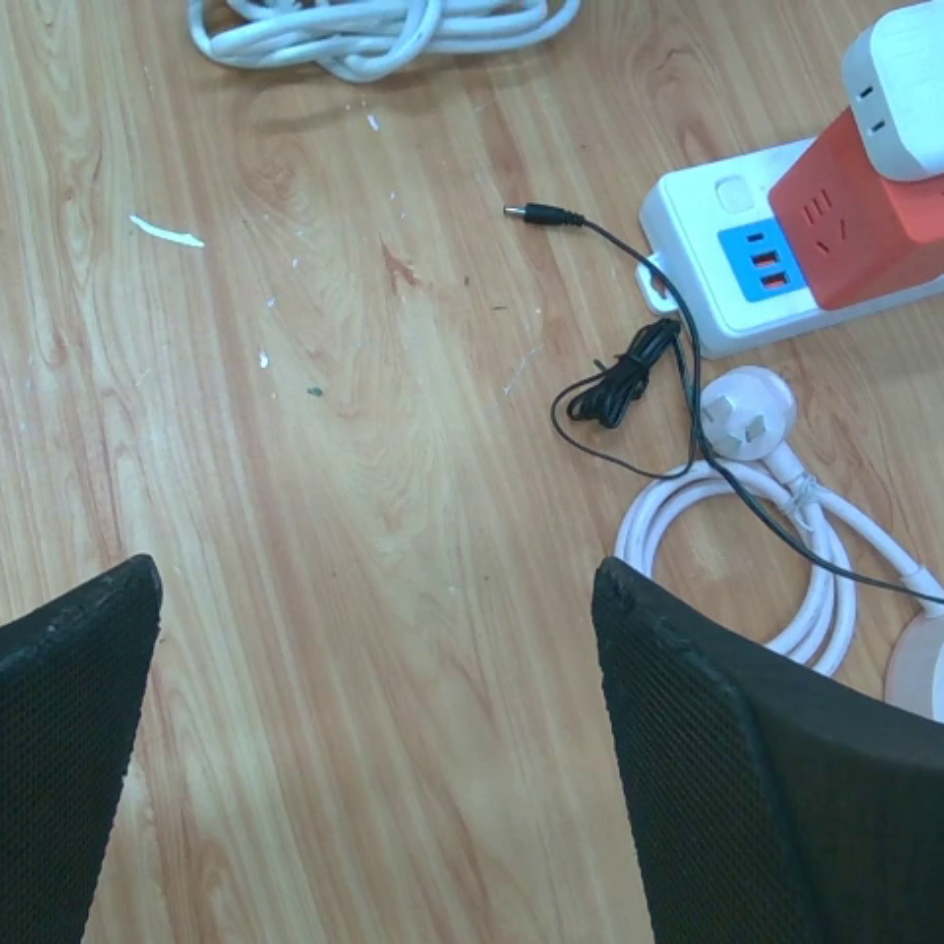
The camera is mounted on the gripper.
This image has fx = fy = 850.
Suppose a grasp at the current spot misses the long white power strip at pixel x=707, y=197. Seen from the camera, which side of the empty grasp is the long white power strip on, left or right?
=> right
Turning the image 90 degrees clockwise, in which half would the blue USB socket block at pixel x=754, y=244 land, bottom or top?
=> bottom
